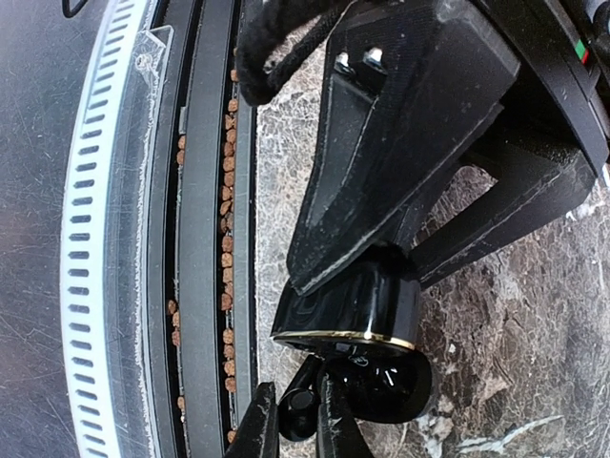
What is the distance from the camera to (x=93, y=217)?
168 mm

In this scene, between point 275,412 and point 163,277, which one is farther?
point 163,277

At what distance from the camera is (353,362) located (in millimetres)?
89

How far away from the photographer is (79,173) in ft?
0.566

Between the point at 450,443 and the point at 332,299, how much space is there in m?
0.134

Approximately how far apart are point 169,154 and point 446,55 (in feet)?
0.519

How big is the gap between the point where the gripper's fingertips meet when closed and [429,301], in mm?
85

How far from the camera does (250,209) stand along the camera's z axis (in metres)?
0.161

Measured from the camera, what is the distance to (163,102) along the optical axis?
0.570 feet

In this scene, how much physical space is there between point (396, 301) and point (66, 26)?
0.315 m

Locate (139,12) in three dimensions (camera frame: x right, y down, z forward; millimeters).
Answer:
(-114, -157, 183)

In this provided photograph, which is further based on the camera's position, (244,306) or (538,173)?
(244,306)

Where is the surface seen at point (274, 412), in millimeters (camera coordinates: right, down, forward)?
(-6, 46, 74)

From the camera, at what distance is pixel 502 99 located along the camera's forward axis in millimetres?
68

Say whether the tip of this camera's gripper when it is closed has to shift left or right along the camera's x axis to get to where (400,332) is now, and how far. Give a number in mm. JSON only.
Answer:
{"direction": "right", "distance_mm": 24}

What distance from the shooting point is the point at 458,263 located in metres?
0.082

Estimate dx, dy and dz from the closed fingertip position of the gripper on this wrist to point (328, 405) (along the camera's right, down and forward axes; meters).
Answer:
(0.008, -0.008, -0.020)

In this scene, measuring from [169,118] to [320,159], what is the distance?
0.397ft

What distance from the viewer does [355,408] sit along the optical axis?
0.086m

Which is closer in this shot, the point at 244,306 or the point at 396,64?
the point at 396,64

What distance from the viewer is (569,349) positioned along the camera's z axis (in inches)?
5.24

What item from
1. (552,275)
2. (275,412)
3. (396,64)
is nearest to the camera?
(396,64)

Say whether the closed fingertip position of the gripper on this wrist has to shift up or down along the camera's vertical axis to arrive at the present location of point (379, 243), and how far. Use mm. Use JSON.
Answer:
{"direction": "up", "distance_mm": 48}

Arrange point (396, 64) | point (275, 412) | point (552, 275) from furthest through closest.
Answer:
point (552, 275)
point (275, 412)
point (396, 64)

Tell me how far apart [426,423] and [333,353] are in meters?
0.100

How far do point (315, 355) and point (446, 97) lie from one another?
0.266 ft

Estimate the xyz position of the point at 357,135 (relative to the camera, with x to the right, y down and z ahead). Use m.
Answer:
(0.018, -0.027, 0.091)
